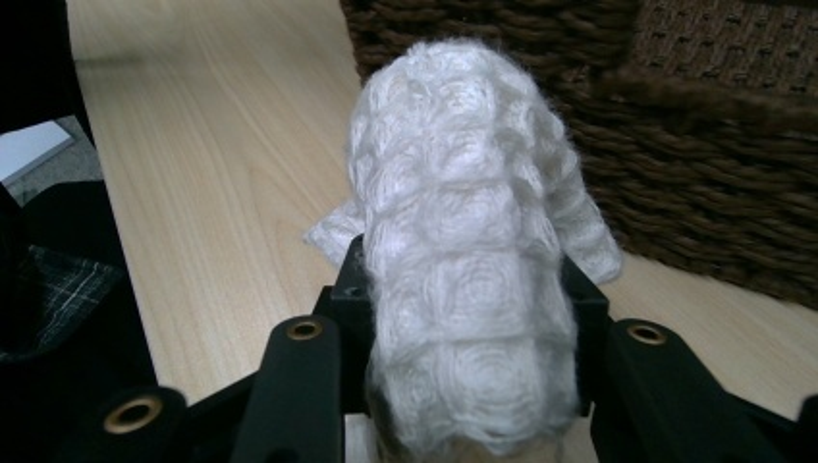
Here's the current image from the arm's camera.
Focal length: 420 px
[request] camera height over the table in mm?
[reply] The camera is at 148 mm.
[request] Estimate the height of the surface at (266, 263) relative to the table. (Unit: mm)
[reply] It's 0 mm up.
